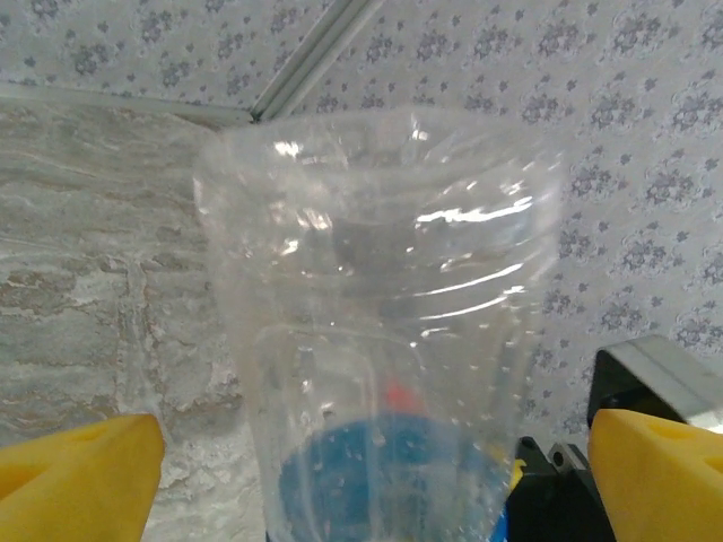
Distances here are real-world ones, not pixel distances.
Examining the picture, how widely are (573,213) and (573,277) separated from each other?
0.284ft

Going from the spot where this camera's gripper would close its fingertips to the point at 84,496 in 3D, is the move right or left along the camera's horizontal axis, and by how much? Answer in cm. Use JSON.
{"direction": "left", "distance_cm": 4.6}

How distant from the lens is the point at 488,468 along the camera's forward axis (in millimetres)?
174

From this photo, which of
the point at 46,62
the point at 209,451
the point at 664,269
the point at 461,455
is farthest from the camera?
the point at 664,269

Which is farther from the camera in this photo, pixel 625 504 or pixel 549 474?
pixel 549 474

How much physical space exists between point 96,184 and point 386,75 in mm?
436

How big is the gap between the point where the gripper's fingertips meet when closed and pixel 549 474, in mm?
129

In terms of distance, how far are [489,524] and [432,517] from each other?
1.01 inches

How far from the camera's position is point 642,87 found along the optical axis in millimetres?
520

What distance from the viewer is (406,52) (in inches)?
25.91

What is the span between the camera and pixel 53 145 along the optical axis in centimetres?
46.8

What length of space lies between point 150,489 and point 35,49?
57.4 centimetres

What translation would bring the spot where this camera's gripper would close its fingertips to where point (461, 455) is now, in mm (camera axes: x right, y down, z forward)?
(36, 38, 83)

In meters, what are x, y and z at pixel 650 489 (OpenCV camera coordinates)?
(0.048, 0.037, 0.074)

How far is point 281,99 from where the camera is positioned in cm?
77.4

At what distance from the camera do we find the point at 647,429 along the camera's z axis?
3.08 inches

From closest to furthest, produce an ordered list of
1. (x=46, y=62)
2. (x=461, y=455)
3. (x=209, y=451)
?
(x=461, y=455) < (x=209, y=451) < (x=46, y=62)

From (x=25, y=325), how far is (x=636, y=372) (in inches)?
17.13

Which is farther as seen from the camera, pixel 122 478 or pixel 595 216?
pixel 595 216

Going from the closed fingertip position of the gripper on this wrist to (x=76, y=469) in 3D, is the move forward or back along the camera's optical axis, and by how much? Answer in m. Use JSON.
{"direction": "back", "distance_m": 0.024}

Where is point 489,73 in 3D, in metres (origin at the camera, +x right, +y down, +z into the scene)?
(0.168, -0.271, 0.604)

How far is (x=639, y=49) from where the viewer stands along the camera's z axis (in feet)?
1.685

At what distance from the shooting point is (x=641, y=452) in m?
0.076

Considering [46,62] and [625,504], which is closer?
[625,504]

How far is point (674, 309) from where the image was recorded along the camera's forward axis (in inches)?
21.72

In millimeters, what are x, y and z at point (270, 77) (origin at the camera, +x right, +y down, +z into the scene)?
(-162, -326, 741)

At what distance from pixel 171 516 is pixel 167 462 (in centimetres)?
4.4
